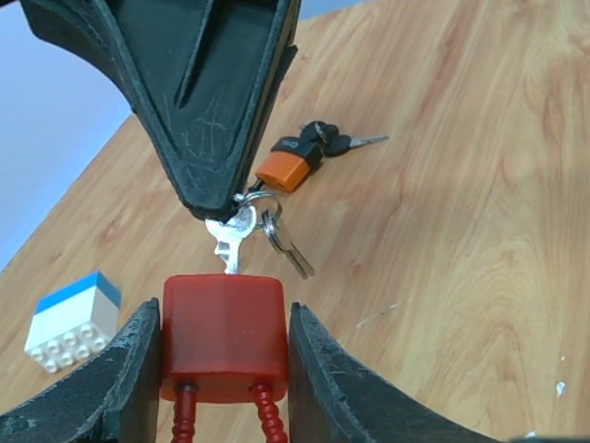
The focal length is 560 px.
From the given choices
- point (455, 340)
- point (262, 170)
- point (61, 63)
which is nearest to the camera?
point (455, 340)

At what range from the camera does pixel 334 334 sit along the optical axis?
337mm

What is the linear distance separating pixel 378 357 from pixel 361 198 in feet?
0.461

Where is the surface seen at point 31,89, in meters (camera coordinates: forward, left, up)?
(0.670, 0.324, 0.163)

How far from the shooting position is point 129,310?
1.452 feet

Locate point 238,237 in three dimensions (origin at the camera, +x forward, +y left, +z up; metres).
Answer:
(0.162, 0.016, -0.005)

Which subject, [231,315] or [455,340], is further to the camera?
[455,340]

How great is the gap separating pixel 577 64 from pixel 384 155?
144mm

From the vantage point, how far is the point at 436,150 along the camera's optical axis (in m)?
0.420

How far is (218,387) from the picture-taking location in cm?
14.2

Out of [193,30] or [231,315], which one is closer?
[231,315]

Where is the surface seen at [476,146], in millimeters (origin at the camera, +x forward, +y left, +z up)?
(405, -123, 51)

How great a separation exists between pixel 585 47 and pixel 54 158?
1.885 feet

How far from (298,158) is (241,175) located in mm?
295

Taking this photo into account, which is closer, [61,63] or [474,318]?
[474,318]

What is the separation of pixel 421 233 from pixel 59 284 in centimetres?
35.0

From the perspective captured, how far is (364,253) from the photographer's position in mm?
375

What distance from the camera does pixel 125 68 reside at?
0.554ft

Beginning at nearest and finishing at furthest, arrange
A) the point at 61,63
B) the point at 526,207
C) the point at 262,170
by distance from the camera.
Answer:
the point at 526,207 → the point at 262,170 → the point at 61,63

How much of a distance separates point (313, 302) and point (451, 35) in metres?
0.305

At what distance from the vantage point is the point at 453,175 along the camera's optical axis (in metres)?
0.394

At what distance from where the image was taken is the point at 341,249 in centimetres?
38.7

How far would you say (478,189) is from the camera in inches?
14.68
